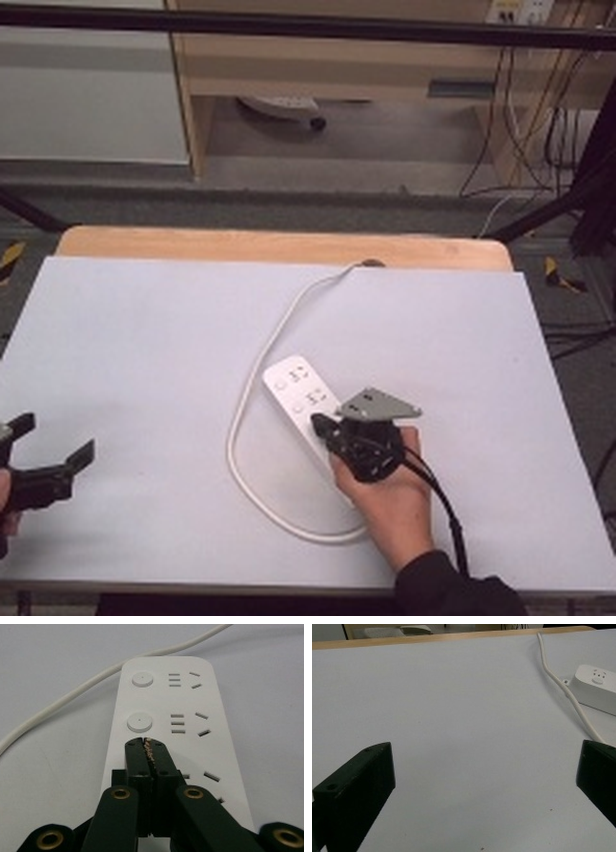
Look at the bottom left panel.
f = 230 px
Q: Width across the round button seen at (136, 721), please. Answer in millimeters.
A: 14 millimeters.
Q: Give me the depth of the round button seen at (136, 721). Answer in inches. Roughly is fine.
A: 5 inches.
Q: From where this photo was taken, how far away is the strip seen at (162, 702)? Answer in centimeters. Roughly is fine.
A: 14 centimeters.
